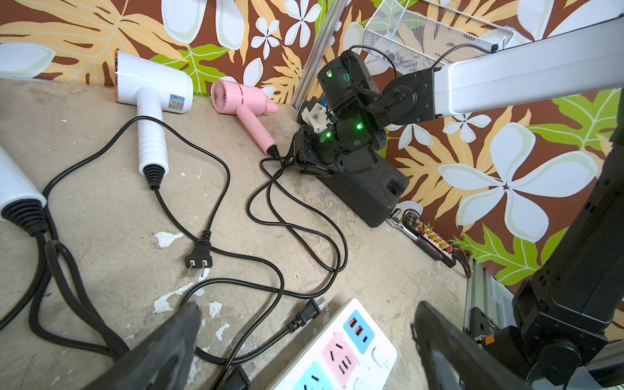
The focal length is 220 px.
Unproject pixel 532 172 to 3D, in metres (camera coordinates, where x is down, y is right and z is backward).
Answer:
(-0.041, 0.506, -0.494)

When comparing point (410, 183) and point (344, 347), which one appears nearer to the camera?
point (344, 347)

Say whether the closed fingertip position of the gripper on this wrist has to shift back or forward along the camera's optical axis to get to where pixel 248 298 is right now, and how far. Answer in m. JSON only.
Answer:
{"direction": "forward", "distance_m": 0.160}

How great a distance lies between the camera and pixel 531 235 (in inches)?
20.57

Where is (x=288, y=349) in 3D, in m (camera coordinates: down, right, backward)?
(0.161, -0.023, -0.239)

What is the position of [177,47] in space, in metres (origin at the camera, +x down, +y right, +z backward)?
(-0.292, -0.284, -0.470)

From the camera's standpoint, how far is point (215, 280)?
24.7 centimetres

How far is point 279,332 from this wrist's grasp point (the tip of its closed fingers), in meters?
0.184

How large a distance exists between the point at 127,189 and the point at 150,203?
1.30 inches

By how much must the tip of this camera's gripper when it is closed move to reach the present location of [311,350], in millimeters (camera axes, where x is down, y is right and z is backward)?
(99, 1, -124)

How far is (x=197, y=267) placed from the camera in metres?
0.249

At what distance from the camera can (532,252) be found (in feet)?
1.732

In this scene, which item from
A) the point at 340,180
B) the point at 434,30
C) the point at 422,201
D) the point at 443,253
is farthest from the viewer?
the point at 422,201

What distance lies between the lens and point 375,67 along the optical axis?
655 millimetres

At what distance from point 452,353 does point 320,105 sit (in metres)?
0.423

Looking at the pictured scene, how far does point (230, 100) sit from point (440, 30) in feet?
1.758

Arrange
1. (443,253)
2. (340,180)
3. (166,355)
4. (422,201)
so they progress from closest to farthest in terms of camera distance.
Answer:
(166,355), (340,180), (443,253), (422,201)

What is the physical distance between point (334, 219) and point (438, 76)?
0.899ft

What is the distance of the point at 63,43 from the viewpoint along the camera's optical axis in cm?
35.6

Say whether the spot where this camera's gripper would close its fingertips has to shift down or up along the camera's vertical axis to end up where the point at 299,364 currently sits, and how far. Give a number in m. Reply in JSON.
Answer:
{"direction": "down", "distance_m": 0.102}

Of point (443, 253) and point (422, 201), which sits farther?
point (422, 201)

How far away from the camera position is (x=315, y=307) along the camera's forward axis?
0.260 metres

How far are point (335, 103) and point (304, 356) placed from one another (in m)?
0.306

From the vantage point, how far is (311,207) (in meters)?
0.424

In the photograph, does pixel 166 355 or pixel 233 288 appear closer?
pixel 166 355

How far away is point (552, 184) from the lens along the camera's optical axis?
0.479m

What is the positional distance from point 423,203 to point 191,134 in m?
0.635
